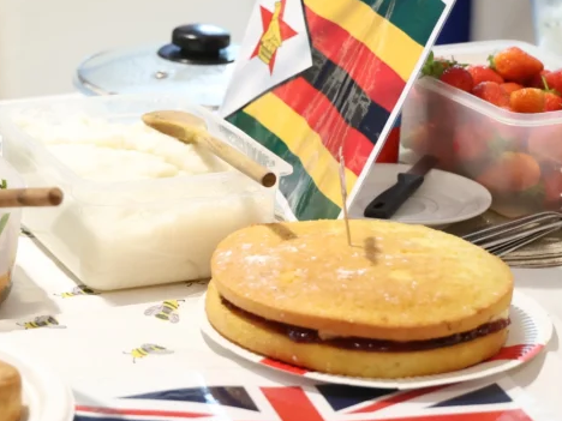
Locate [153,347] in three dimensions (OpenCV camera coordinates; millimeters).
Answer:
(-96, 103, 940)

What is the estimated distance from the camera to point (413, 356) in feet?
2.90

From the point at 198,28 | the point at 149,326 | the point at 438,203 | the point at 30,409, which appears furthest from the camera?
the point at 198,28

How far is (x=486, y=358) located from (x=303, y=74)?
16.2 inches

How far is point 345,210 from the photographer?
1022 millimetres

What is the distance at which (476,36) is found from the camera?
274 centimetres

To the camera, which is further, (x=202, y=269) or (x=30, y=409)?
(x=202, y=269)

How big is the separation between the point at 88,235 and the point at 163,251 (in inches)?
2.6

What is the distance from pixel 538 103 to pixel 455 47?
272 millimetres

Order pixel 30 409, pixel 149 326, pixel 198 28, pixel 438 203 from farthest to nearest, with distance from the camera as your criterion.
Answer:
pixel 198 28 → pixel 438 203 → pixel 149 326 → pixel 30 409

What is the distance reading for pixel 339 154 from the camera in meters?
1.13

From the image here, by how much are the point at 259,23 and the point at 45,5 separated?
90cm

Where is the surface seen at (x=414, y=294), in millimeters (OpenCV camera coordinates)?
(95, 60, 899)

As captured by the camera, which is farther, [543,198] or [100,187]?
[543,198]

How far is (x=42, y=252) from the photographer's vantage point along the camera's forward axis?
1.14 metres

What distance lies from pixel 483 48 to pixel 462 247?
51cm

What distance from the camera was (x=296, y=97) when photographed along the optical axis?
123 centimetres

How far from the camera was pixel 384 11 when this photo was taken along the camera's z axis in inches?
44.7

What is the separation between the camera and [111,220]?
1.03 metres

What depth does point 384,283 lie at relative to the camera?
0.91 m

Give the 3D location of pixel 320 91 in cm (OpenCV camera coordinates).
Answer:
(4, -11, 120)

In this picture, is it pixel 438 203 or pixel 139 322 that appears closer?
pixel 139 322

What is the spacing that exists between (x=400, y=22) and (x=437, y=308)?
327mm
